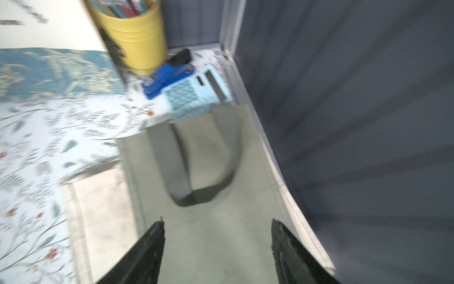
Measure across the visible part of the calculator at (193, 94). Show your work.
Actual size ~ 14.8 cm
Edges: (169, 106), (224, 81)
Size in the image = sqrt((224 - 169)**2 + (106 - 81)**2) = 60 px
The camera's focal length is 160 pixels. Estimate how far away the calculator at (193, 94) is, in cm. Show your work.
Distance from the camera = focal length * actual size / size in the image = 160 * 14.8 / 60 = 39.5 cm
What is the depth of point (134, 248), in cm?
6.8
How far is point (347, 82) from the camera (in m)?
0.221
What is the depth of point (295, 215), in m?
0.289
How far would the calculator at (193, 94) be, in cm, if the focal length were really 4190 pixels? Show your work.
Distance from the camera = focal length * actual size / size in the image = 4190 * 14.8 / 60 = 1033.5 cm
